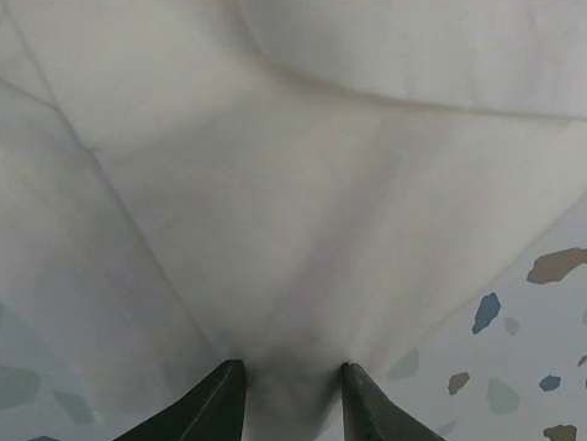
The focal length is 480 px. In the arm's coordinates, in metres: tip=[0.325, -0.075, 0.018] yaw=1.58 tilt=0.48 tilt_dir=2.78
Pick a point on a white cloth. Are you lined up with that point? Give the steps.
White cloth: at (509, 52)
Spot straight below the gripper: (288, 358)
Error right in the picture ≈ 0.059 m
Error up in the picture ≈ 0.090 m
Picture right, in the arm's axes = (cos(yaw), sin(yaw)) = (cos(1.58), sin(1.58)) = (-0.009, 1.000)
Picture up, in the arm's axes = (-sin(yaw), cos(yaw)) = (-1.000, -0.009)
Move = error right × picture right + error up × picture up = 0.059 × (-0.009, 1.000) + 0.090 × (-1.000, -0.009) = (-0.091, 0.058) m
Goal = tip + move = (0.325, -0.075) + (-0.091, 0.058) = (0.234, -0.017) m
Length of the move = √((-0.091)² + 0.058²) = 0.108 m
Lined up (within 0.02 m)? 0.108 ≥ 0.02, so no
